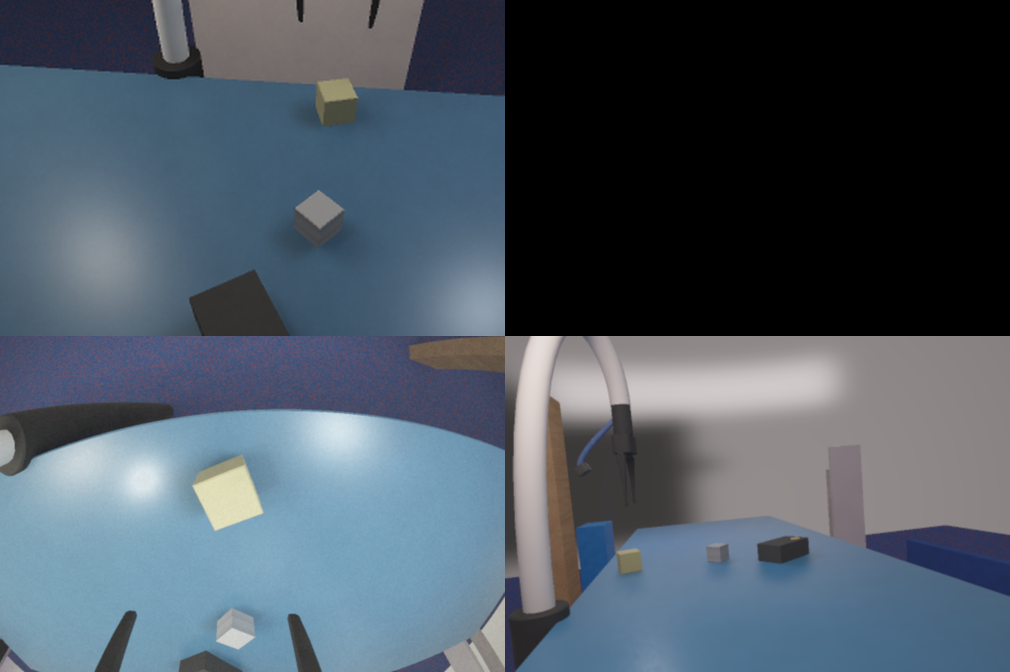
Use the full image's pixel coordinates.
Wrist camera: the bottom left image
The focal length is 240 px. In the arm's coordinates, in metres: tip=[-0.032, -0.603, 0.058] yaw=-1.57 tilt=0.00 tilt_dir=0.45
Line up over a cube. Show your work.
Cube: pixel (235, 628)
Where the gripper would land: (218, 519)
Offset right in the image ≈ 0.020 m
Offset up in the image ≈ -0.182 m
Image right, in the arm's axes = (cos(yaw), sin(yaw)) = (cos(-1.57), sin(-1.57)) = (0.001, -1.000)
Image up, in the arm's axes = (-sin(yaw), cos(yaw)) = (1.000, 0.001)
Move = offset right * image right + offset up * image up = 0.020 * (0.001, -1.000) + (-0.182) * (1.000, 0.001) = (-0.182, -0.020) m
New position = tip + move = (-0.032, -0.603) + (-0.182, -0.020) = (-0.214, -0.623) m
Distance to move = sqrt((-0.182)^2 + (-0.020)^2) = 0.183 m
Already lined up (within 0.02 m)? 0.183 >= 0.02, so no
